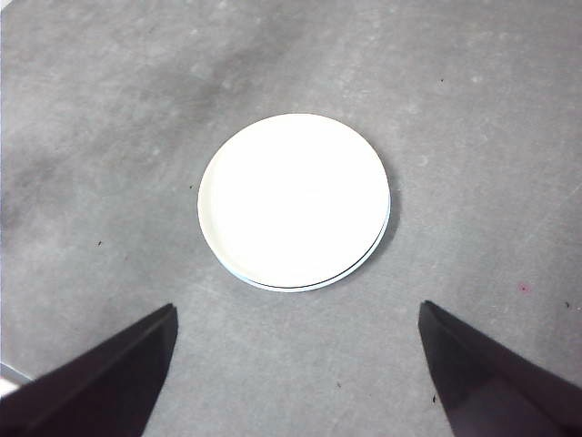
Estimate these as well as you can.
Sideways distance, fingertips to the white plate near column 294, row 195 in cm? Reply in plain English. 0.5 centimetres to the left to line up with the white plate.
Compute the distance along the gripper's forward axis from the finger tips to the white plate. Answer in cm. Tell me briefly. Estimated 33.7 centimetres.
